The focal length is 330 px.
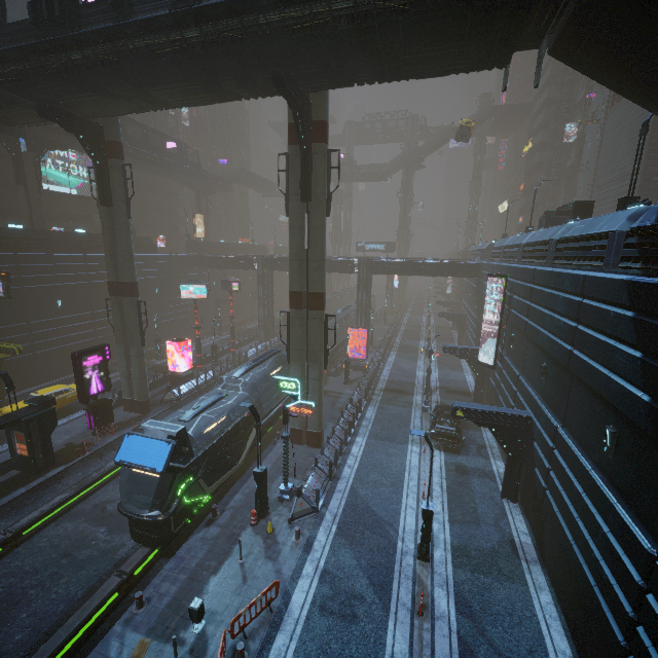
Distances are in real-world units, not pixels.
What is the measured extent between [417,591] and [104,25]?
1015 inches

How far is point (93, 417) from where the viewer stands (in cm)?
2183

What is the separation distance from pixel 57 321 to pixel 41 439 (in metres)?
17.9

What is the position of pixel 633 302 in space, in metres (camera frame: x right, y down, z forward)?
(8.22, -0.71, 8.87)

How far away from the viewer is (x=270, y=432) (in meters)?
25.2

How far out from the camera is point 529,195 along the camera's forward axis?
5403 cm

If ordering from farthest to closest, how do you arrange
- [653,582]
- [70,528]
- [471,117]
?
[471,117]
[70,528]
[653,582]

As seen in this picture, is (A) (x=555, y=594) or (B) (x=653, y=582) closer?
(B) (x=653, y=582)

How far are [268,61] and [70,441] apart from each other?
81.8 ft

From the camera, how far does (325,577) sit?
12938 mm

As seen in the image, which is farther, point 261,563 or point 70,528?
point 70,528

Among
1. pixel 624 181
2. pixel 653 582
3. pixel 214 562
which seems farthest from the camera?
pixel 624 181

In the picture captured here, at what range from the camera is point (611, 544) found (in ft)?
29.4

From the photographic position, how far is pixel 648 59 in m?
10.9

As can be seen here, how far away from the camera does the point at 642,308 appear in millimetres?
8539

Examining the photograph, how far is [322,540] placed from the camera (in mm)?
14609

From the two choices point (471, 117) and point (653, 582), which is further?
point (471, 117)

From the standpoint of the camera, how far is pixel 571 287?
12.8 meters

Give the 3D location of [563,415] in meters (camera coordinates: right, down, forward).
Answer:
(9.27, 3.43, 12.98)

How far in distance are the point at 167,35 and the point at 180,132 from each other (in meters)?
64.0

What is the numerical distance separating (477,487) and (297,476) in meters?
10.00

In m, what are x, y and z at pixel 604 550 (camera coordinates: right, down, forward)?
(7.74, 6.23, 9.26)

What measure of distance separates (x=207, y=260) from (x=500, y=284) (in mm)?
36430
